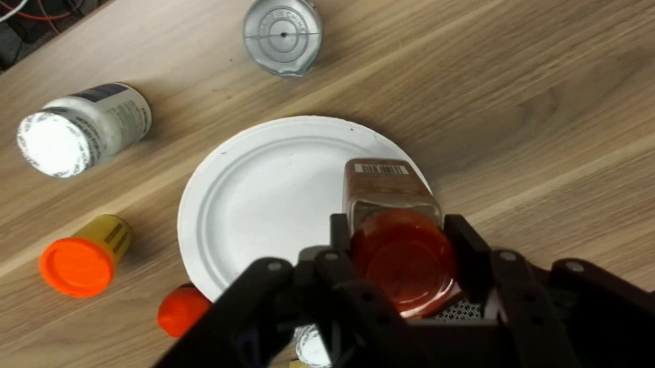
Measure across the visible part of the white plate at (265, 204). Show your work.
True size ≈ 18.9 cm
Opposite edges: (180, 250), (375, 132)
Size in the image = √((375 - 180)² + (250 - 132)²) = 228 px
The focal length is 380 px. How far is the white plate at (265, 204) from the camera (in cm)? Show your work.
Distance from the camera = focal length · true size / size in the image = 380 · 18.9 / 228 = 31.5 cm
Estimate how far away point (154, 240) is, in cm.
33.8
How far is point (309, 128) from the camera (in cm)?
27.7
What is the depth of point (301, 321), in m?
0.119
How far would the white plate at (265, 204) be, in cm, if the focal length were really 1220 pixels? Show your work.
Distance from the camera = focal length · true size / size in the image = 1220 · 18.9 / 228 = 101.1 cm
